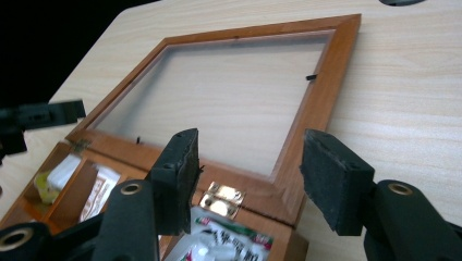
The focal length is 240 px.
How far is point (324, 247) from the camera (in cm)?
14.6
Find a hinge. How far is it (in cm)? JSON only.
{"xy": [221, 199], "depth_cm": 13.6}
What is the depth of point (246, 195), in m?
0.13
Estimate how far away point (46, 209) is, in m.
0.22
